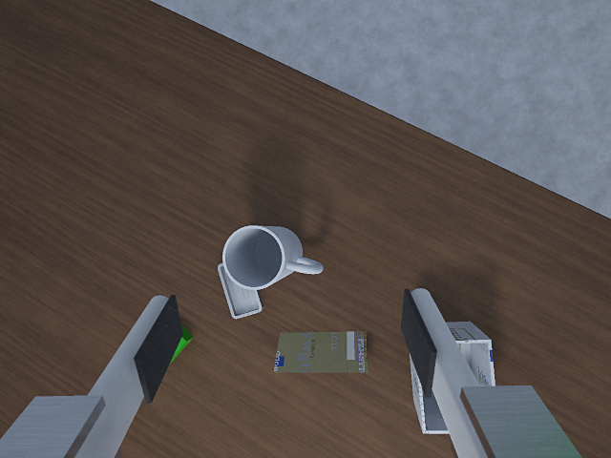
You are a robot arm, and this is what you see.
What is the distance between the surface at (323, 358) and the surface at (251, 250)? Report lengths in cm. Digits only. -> 16.6
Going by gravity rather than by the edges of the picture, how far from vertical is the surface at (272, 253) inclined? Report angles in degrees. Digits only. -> 90
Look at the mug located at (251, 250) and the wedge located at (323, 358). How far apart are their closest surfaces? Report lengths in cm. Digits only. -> 7.6
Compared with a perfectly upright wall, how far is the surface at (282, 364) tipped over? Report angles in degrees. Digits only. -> 40
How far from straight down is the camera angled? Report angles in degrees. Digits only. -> 9
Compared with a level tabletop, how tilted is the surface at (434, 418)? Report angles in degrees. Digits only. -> 90
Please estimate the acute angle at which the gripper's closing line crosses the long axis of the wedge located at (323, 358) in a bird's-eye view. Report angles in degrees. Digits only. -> 2
